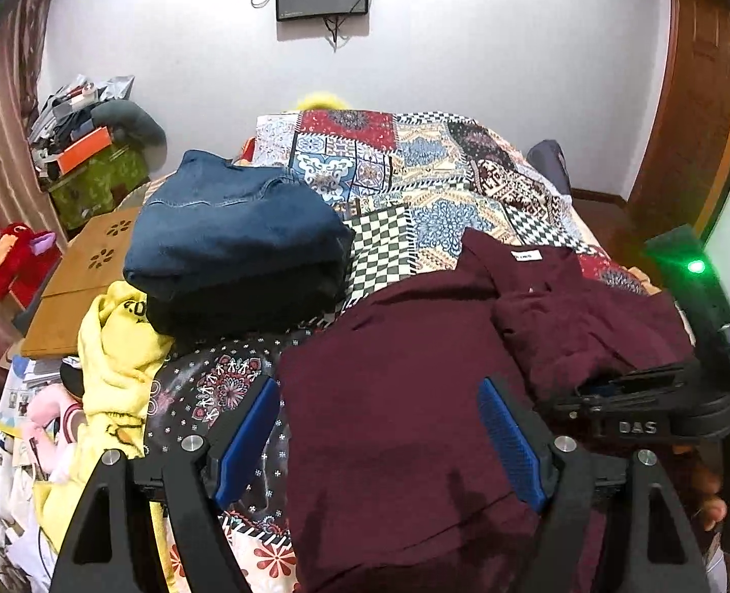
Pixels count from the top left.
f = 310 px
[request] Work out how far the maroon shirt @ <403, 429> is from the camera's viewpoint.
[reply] 216 mm.
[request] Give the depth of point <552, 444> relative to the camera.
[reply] 67 mm.
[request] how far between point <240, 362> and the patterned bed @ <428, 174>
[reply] 521 mm.
